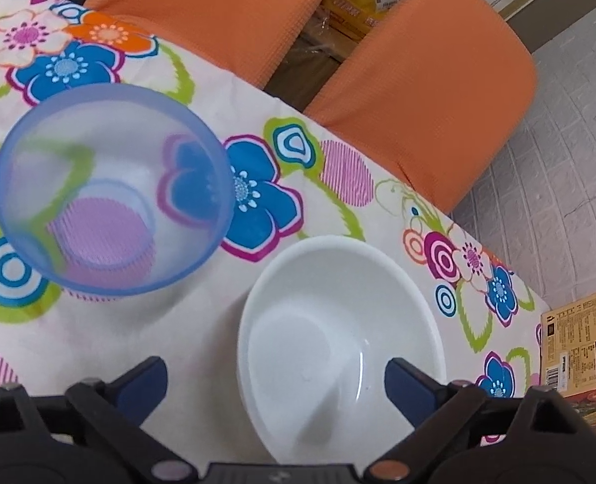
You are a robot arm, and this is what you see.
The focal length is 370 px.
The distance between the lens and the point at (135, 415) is 99mm.
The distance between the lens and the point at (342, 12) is 811mm.
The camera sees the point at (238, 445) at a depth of 149mm.
